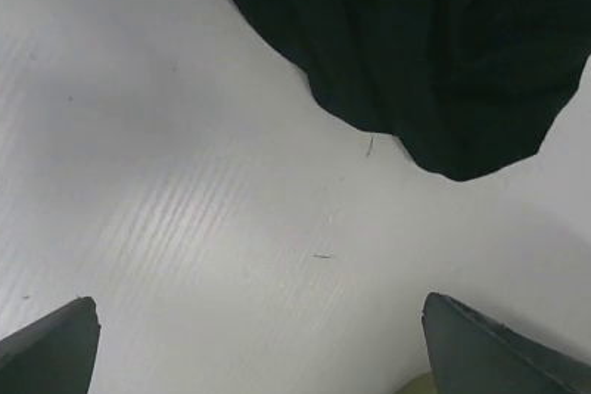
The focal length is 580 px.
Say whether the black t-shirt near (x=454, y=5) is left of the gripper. No.
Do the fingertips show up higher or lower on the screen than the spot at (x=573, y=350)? Higher.
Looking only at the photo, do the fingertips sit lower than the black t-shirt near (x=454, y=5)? Yes.
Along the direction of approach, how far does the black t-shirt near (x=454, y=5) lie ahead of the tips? 178 mm.
